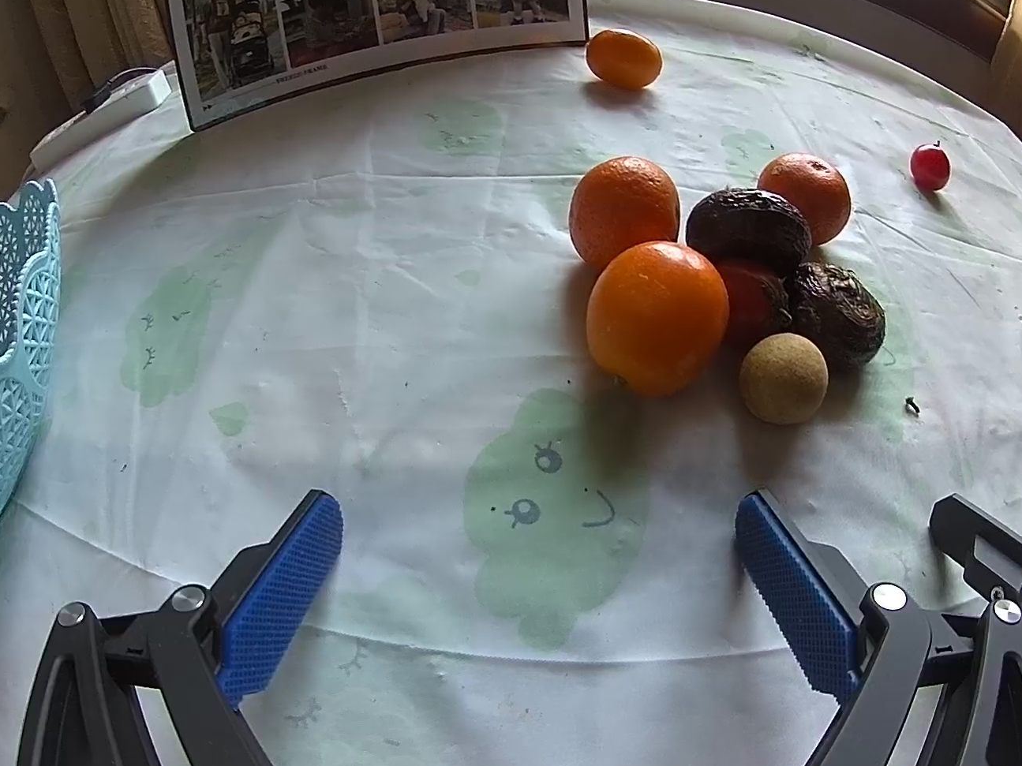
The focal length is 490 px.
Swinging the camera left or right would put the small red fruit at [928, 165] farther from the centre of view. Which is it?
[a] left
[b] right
[a] left
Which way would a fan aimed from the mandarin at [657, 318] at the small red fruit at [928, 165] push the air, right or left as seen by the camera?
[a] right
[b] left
[a] right
